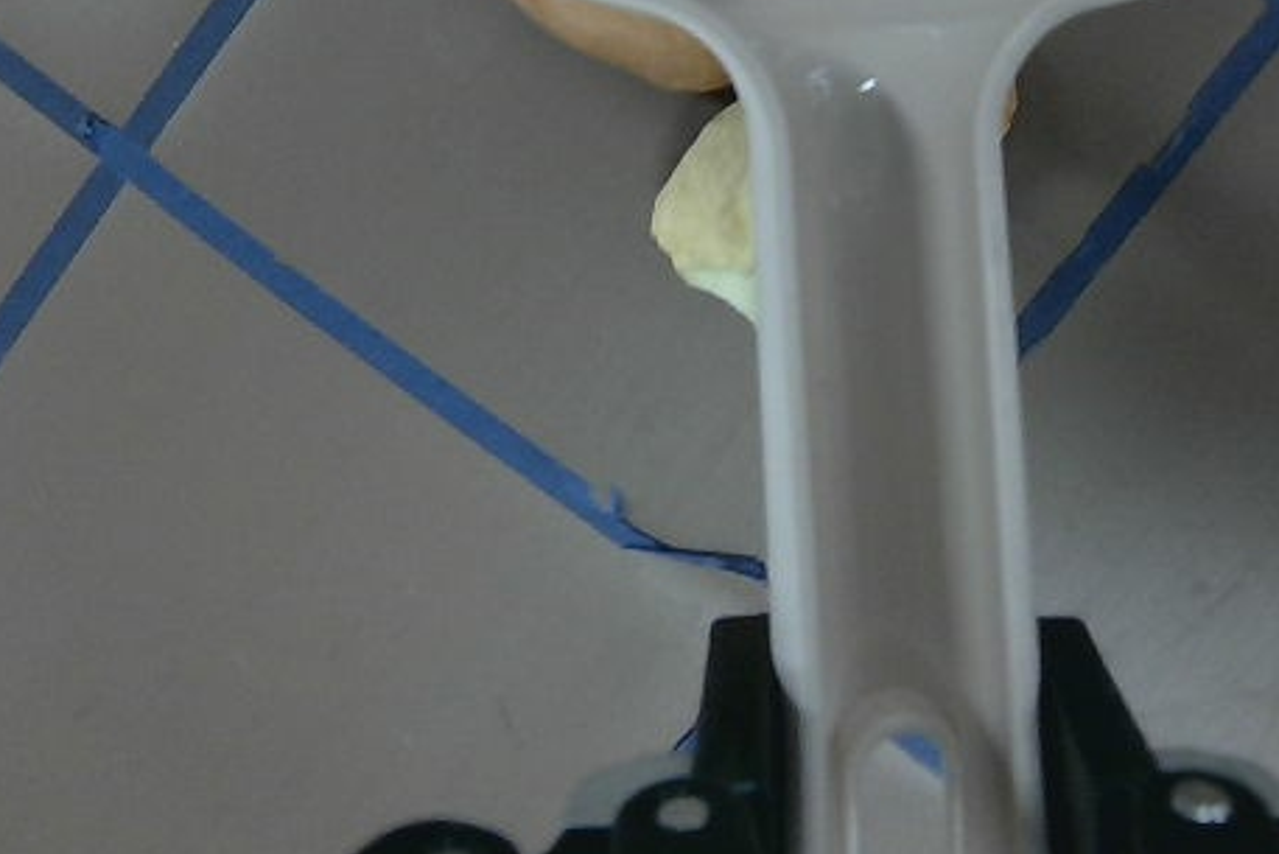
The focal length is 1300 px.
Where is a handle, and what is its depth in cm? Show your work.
Location: (905, 628)
Opposite edges: (768, 478), (1019, 465)
Apparent span = √((1019 - 768)² + (478 - 465)²) = 251 px
Real span ≈ 2.8 cm
Depth = focal length · real span / apparent span = 1300 · 2.8 / 251 = 14.5 cm
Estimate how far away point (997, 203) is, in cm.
15.3
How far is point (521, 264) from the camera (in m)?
0.375
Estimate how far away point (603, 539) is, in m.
0.380
